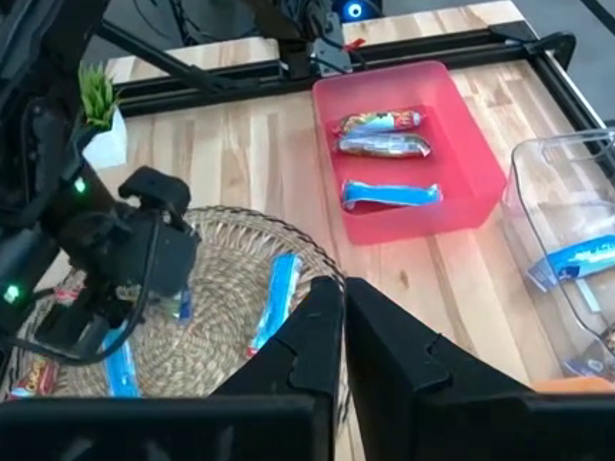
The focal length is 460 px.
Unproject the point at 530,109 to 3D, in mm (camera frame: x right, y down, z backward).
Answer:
(320, -175, -663)

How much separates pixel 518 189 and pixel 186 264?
40.9 cm

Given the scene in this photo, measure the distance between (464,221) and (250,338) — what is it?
27.5cm

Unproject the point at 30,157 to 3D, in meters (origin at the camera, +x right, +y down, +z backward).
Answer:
(-0.173, -0.045, -0.286)

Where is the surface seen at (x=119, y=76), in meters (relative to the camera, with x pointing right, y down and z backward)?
(-0.332, -0.272, -0.807)

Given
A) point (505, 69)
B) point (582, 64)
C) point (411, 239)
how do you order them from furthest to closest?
point (582, 64), point (505, 69), point (411, 239)

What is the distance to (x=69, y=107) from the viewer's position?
1.025 ft

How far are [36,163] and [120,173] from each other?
0.397 meters

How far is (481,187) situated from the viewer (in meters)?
0.553

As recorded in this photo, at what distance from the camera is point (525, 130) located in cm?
63.8

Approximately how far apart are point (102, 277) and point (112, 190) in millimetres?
301

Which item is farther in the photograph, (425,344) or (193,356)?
(193,356)

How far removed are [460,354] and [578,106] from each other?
699mm

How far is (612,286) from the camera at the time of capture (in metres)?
0.482

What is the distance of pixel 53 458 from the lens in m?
0.034

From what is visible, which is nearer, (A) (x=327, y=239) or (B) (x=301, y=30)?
(A) (x=327, y=239)

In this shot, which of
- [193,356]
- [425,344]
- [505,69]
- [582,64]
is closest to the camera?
[425,344]

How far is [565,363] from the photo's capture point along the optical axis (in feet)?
1.436

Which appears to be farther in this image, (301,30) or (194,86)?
(194,86)

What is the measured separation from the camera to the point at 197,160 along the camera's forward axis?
26.49 inches

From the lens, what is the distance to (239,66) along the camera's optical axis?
0.772 metres

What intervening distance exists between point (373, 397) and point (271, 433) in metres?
0.051

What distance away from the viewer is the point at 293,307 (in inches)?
19.52
